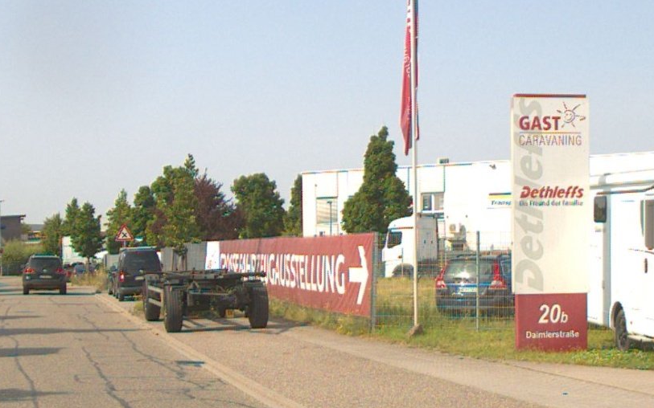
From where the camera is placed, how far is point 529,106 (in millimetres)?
20973

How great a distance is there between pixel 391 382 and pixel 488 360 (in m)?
3.44

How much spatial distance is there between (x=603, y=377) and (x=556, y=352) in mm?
3749

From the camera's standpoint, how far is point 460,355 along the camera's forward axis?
2082 cm

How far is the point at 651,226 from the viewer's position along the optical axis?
21218mm

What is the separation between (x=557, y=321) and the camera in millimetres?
20981

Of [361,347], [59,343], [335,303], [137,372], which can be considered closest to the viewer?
[137,372]

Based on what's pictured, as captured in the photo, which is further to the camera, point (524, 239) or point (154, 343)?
point (154, 343)

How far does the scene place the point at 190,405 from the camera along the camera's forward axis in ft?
50.3

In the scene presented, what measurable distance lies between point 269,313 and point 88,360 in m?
8.56

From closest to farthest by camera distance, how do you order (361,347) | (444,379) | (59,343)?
(444,379)
(361,347)
(59,343)

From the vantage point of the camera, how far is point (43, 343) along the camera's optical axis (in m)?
26.8

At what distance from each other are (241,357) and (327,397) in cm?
686

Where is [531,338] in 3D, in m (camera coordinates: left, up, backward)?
(-3.28, -2.06, -20.85)

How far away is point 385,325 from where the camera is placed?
26657mm

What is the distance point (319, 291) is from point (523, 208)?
36.9 ft

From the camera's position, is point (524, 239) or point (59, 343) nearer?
point (524, 239)

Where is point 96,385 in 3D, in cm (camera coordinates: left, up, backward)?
(319, -240, -1785)

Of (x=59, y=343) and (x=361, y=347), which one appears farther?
(x=59, y=343)

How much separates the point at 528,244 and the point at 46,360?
8520 millimetres

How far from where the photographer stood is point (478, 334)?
2408 centimetres

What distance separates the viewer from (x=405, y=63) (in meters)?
26.5

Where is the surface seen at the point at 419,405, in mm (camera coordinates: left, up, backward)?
(-1037, -2147, -14448)
